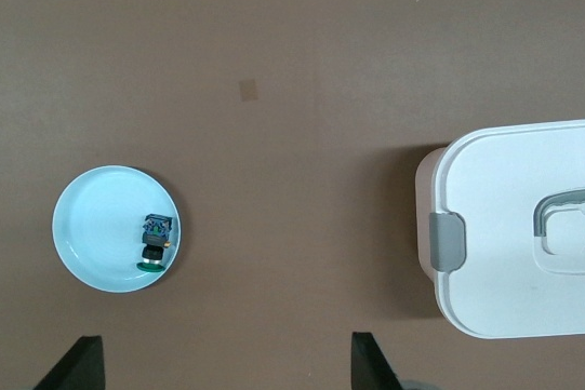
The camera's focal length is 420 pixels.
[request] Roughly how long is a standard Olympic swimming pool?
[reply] 50 metres
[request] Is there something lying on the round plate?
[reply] Yes, a small object is lying on it.
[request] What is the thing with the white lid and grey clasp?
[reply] A lidded storage container
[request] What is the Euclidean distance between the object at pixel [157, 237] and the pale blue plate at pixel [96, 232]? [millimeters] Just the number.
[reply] 100
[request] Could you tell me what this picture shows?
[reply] A brown surface seen from above holds a pale blue plate with a small dark and green object on it, a white-lidded container at the right, and two dark gripper tips at the bottom edge.
